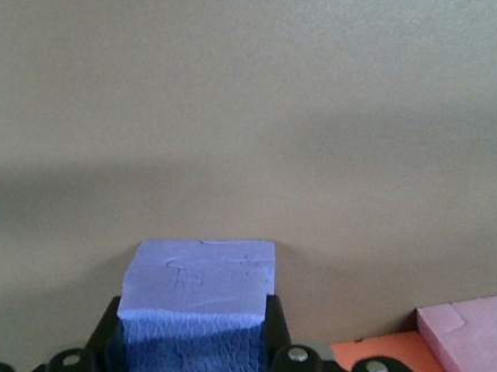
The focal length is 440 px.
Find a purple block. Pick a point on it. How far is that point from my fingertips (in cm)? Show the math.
Where the fingertips would meet: pixel (195, 316), depth ≈ 16.4 cm
Purple block: pixel (180, 276), depth ≈ 15.7 cm
Forward = object depth - fingertip depth = 15.7 - 16.4 = -0.7 cm
Right of the fingertips ≈ -0.5 cm
Down from the fingertips ≈ -1.7 cm
Total distance = sqrt(forward^2 + right^2 + down^2) = sqrt((-0.7)^2 + (-0.5)^2 + (-1.7)^2) = 1.9 cm
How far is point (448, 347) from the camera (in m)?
0.169
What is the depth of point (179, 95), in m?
0.183
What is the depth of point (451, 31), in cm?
17.5
